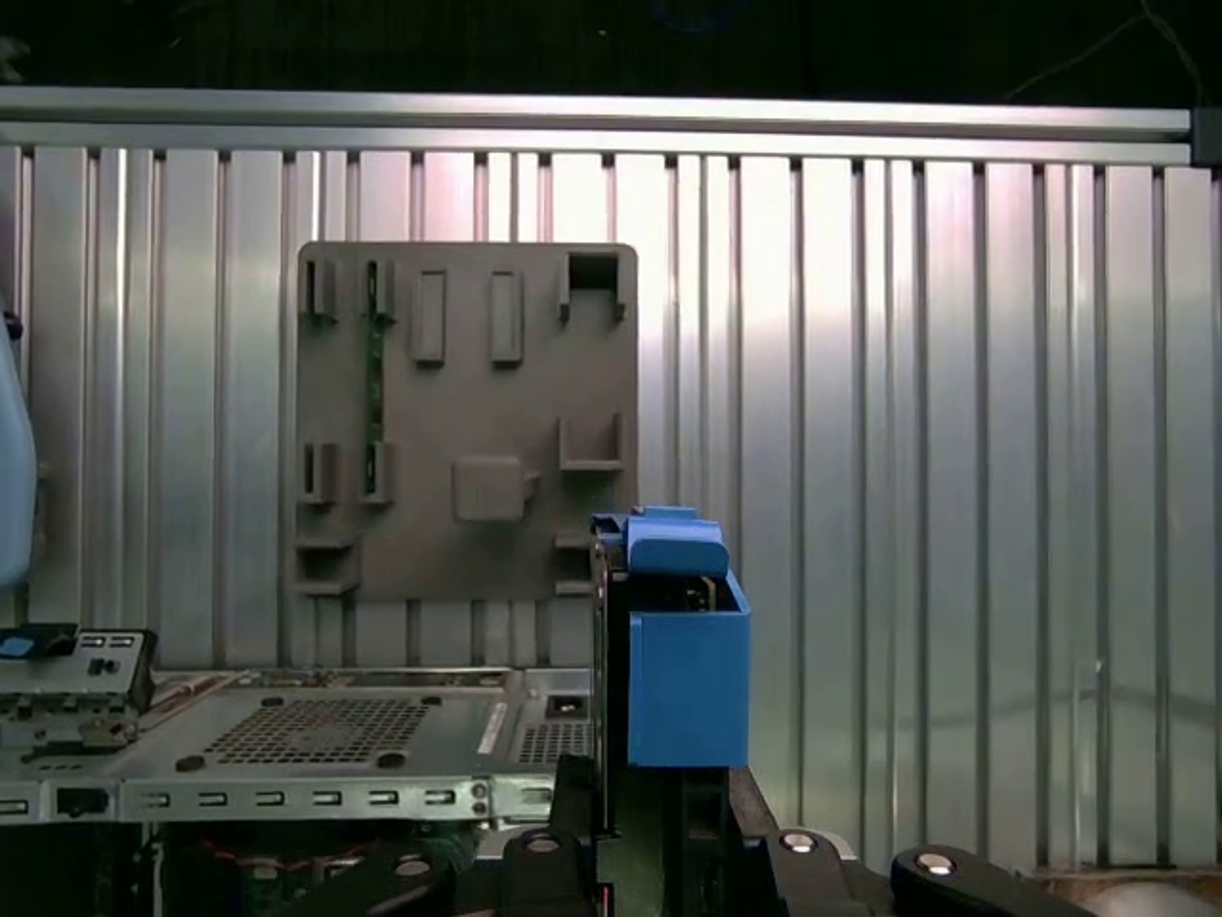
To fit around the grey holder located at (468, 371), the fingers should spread 0.203 m.
